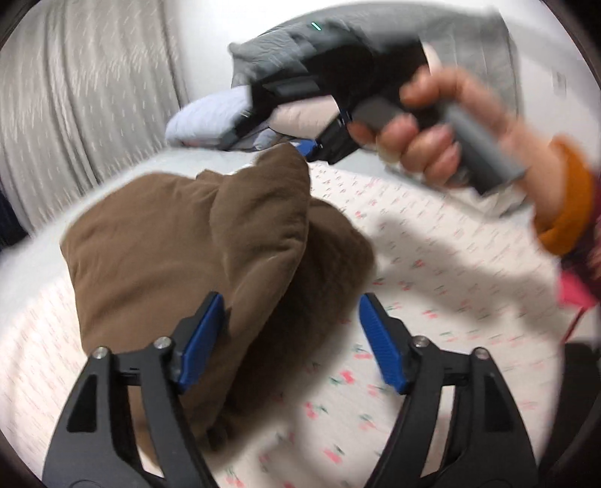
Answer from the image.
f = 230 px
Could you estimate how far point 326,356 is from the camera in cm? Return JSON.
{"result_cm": 19.2}
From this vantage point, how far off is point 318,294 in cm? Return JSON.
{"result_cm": 21.2}
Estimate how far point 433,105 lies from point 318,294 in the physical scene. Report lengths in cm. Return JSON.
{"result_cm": 18.3}
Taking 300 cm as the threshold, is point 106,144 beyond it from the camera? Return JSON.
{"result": false}
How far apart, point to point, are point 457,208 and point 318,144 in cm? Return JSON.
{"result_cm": 29.4}
